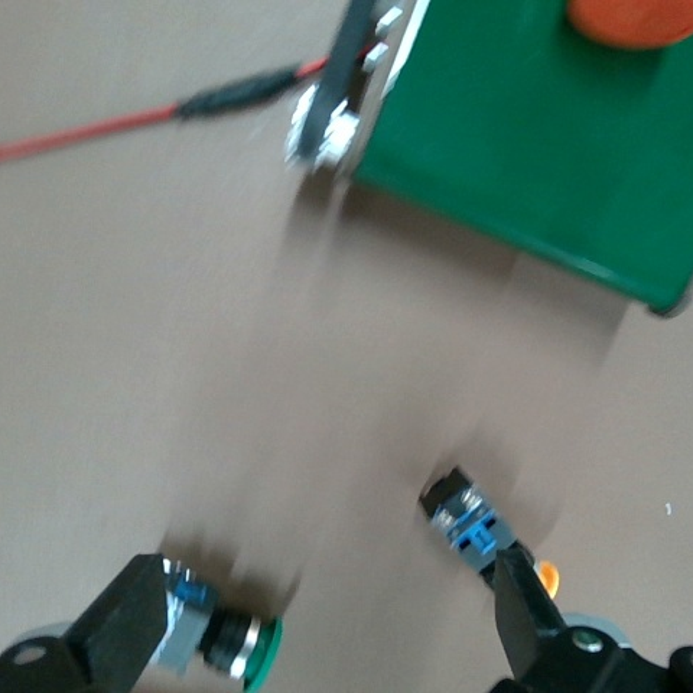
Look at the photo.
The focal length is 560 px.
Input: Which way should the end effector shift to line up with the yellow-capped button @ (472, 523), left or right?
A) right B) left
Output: A
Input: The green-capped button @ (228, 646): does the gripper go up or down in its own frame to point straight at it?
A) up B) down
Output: B
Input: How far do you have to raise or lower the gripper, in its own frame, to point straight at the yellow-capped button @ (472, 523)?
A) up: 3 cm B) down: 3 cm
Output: B
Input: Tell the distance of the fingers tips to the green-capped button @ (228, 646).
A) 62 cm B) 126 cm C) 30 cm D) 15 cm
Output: D
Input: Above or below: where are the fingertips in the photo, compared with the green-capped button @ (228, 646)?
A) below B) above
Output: B
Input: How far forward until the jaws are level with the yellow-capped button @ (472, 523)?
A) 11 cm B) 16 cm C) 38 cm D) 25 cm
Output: A
